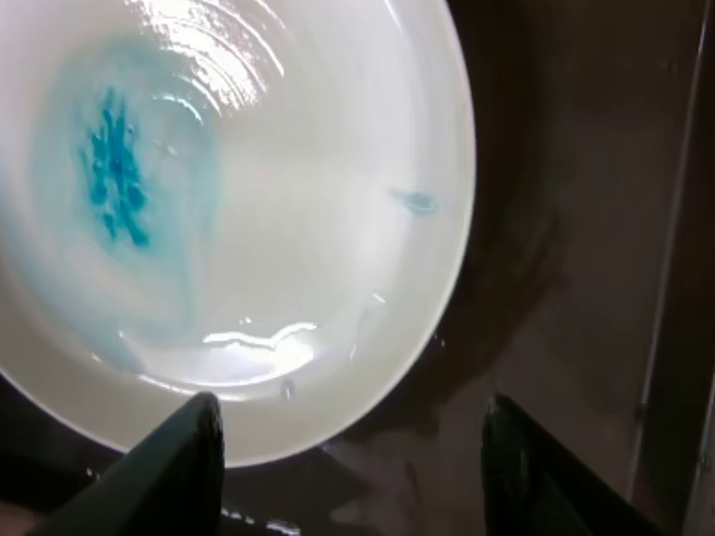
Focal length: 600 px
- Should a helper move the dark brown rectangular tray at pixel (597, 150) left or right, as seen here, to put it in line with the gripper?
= left
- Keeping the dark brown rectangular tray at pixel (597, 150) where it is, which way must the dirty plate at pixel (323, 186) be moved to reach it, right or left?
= right
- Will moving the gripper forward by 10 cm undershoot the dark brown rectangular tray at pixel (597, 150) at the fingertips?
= no
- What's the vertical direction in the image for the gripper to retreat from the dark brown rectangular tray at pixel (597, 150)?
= down
